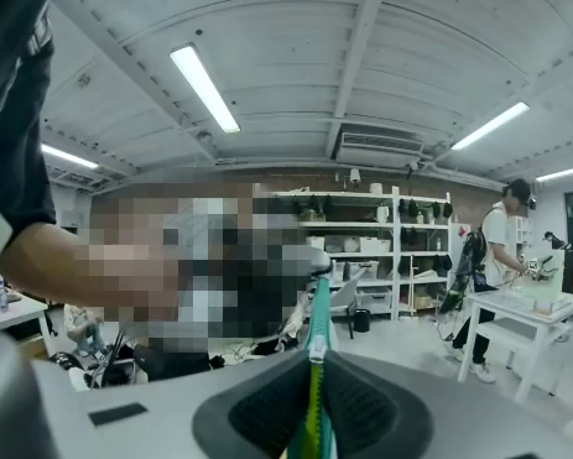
the surface at (405, 280) distance from viewpoint (m) ... 2.37
depth at the surface at (344, 254) (m) ... 2.52
straight-line distance the surface at (344, 254) to the surface at (473, 225) (m) ... 3.29
farther of the surface at (261, 132) and the surface at (391, 328) ... surface at (261, 132)
